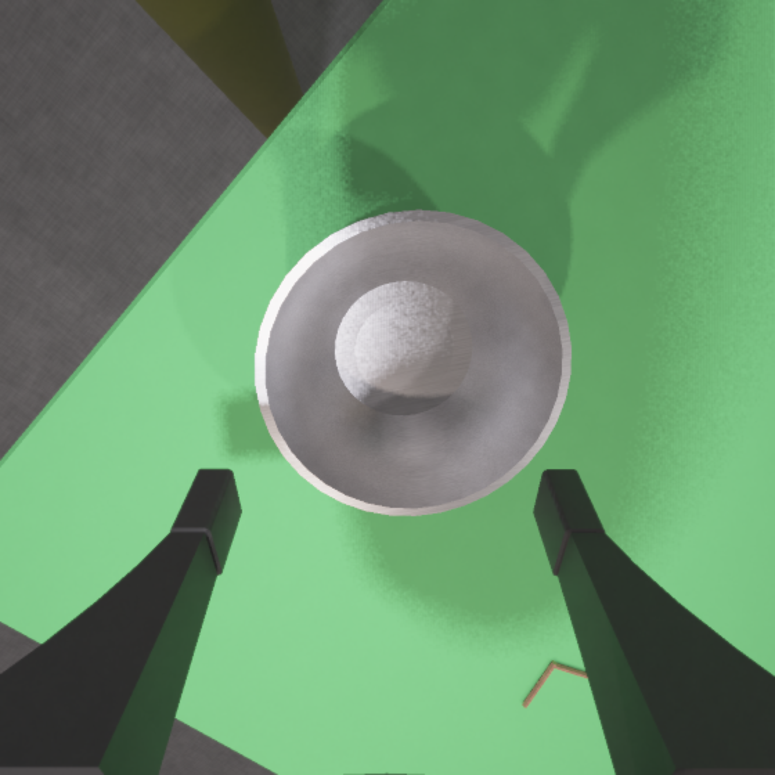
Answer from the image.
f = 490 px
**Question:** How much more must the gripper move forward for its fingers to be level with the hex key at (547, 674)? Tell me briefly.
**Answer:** Still 4.3 centimetres.

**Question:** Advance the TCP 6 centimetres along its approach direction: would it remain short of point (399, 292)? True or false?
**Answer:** True

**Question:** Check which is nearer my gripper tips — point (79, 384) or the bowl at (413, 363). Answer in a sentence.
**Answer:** The answer is the bowl at (413, 363).

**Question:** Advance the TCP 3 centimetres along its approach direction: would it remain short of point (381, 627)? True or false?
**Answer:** True

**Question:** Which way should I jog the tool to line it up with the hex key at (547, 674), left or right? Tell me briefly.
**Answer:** Right for the hex key at (547, 674).

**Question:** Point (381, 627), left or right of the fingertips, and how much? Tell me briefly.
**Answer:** Around 0.3 centimetres left.

